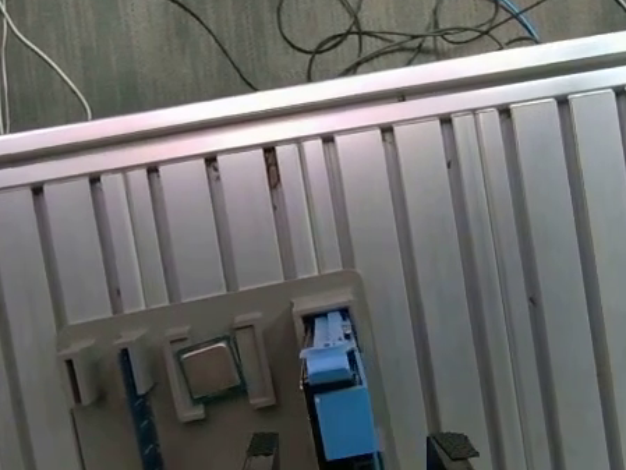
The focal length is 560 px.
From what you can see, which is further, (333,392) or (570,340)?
(570,340)

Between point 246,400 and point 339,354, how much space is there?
17.1 cm

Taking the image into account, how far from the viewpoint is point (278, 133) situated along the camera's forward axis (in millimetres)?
371

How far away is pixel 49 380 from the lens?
378mm

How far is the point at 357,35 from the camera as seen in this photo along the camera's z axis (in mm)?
1213

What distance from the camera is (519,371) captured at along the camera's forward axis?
373 millimetres

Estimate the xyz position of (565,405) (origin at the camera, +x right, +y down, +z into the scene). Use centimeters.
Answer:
(17.2, 11.6, 37.2)

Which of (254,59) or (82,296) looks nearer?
(82,296)

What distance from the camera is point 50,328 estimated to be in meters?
0.377

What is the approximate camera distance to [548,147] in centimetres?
36.9

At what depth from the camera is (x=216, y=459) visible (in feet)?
1.207

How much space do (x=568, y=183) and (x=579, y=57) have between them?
0.083 metres

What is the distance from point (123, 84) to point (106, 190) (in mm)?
945

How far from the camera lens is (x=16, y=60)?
4.034ft

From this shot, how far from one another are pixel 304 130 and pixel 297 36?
92.1cm

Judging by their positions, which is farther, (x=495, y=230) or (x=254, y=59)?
(x=254, y=59)

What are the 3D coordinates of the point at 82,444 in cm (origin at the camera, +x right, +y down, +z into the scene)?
(-15.6, 14.2, 37.2)

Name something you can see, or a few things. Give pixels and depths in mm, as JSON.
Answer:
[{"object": "disk", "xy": [340, 416], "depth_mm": 213}, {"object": "grey holder", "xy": [98, 452], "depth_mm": 372}]
